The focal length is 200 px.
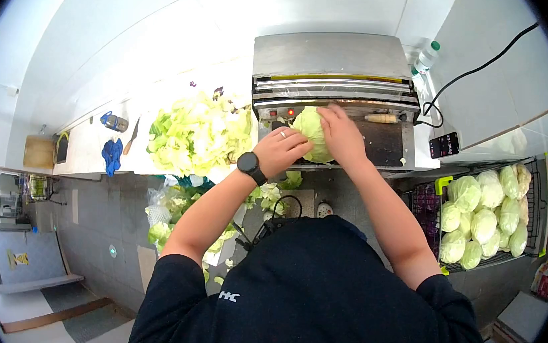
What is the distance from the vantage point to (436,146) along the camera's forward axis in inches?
22.11

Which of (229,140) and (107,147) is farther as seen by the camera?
(107,147)

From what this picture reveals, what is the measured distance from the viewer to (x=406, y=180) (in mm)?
1373

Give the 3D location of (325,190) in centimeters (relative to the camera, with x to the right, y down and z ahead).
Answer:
(36.6, 13.5, 142.0)

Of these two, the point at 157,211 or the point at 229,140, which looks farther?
the point at 157,211

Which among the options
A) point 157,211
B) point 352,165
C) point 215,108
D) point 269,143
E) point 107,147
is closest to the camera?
point 352,165

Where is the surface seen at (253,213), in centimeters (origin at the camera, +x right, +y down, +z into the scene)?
(-15.3, 31.8, 153.0)

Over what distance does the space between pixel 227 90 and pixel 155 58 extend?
1.970 ft

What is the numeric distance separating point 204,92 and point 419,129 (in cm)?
85.7

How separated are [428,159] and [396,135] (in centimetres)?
22.1

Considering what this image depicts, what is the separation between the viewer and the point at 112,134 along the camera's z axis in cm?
94.6

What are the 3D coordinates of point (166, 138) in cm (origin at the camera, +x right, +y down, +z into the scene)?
(-41.5, -13.1, 70.1)

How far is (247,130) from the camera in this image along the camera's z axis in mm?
672

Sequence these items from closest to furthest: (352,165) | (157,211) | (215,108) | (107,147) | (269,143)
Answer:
1. (352,165)
2. (269,143)
3. (215,108)
4. (107,147)
5. (157,211)

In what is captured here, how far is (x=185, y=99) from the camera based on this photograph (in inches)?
29.85

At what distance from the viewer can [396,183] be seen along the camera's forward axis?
4.440ft

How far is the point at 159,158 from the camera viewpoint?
2.291 feet

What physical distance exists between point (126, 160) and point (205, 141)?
553 millimetres

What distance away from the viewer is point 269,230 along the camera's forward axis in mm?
472

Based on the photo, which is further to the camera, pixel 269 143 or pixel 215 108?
pixel 215 108

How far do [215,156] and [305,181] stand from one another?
895 millimetres

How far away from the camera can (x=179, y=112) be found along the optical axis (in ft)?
2.343

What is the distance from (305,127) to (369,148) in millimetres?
214
